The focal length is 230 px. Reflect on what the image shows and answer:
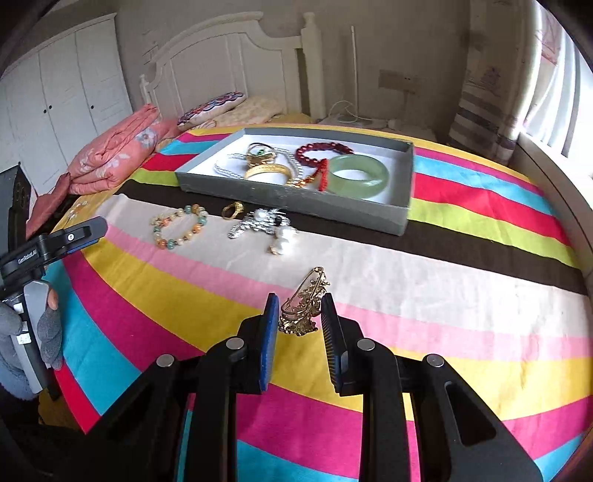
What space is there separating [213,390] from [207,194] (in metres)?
0.264

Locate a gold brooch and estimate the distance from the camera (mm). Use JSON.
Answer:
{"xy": [304, 303], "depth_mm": 130}

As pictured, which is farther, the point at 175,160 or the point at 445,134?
the point at 445,134

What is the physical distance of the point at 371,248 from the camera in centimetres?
18.7

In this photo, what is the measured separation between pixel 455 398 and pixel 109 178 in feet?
4.105

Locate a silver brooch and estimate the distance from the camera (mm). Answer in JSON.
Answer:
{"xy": [259, 221], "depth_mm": 216}

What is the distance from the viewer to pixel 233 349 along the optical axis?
7.0 centimetres

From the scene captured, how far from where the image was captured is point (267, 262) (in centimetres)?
18.8

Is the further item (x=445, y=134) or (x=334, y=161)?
(x=445, y=134)

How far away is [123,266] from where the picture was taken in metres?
0.202

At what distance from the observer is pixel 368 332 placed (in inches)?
5.42

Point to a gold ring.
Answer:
[233,210]

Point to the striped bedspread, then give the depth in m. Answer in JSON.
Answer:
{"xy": [444, 281], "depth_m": 0.154}

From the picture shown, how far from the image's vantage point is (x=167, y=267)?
195 millimetres

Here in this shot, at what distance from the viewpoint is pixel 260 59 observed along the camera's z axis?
34.69 inches

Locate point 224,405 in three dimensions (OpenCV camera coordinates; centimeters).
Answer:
(-1.9, 4.1, 4.6)

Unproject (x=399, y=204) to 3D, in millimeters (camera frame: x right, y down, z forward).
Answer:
(104, -41, 216)

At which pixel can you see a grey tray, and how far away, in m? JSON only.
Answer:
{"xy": [296, 202], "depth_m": 0.217}

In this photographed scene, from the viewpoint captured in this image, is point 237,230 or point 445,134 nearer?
point 237,230

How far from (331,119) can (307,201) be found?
885 millimetres

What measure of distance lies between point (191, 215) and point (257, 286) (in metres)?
0.141

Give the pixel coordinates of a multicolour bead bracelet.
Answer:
(179, 227)

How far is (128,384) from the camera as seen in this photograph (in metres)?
0.114
